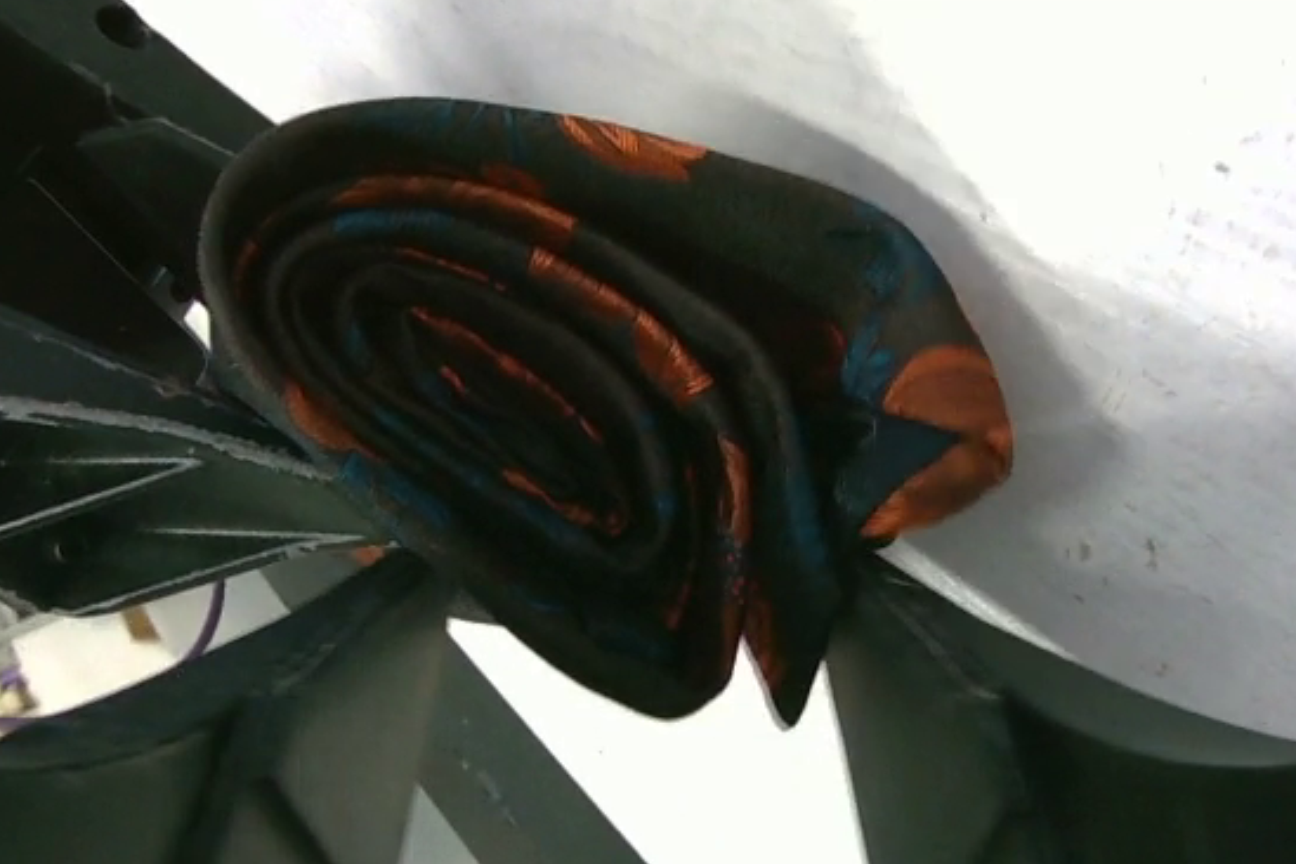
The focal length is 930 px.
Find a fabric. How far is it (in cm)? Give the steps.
Location: (631, 374)
Edge pixels: (293, 122), (865, 547)
Apparent span = √((865 - 293)² + (547 - 122)²) = 713 px
Real span ≈ 9.3 cm
Depth = focal length × real span / apparent span = 930 × 9.3 / 713 = 12.1 cm
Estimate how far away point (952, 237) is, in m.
0.130
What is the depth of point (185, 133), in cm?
14.7
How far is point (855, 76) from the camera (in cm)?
13.3
